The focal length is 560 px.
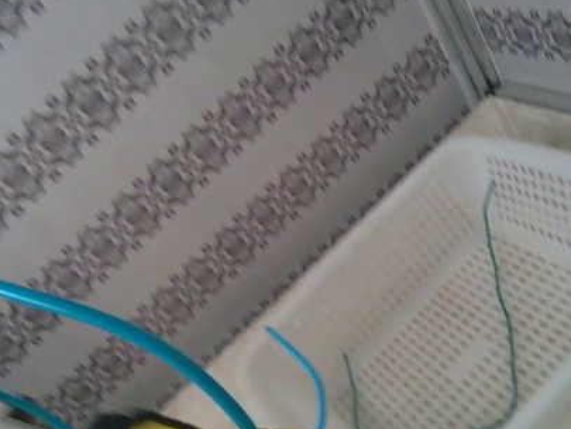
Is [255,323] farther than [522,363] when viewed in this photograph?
Yes

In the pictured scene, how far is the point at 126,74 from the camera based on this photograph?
62.9 cm

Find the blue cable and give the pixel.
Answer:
(28, 301)

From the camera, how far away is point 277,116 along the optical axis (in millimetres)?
725

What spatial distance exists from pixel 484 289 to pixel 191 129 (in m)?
0.384

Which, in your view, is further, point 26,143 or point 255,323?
point 255,323

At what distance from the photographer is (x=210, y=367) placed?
734 millimetres

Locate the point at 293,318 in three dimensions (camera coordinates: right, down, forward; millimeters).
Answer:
(8, 105, 558)

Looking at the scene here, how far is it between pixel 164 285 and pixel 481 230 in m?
0.407

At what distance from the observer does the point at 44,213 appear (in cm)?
64.4

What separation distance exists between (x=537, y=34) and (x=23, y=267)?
676 millimetres

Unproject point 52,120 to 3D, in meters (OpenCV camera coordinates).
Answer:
(-0.258, -0.104, 0.613)

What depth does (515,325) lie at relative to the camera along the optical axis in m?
0.514

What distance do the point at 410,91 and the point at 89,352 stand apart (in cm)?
57.1

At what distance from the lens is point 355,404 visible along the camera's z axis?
554 mm

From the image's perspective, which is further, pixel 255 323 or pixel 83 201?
pixel 255 323

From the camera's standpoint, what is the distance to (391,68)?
771 mm

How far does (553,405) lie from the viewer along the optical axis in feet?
1.160
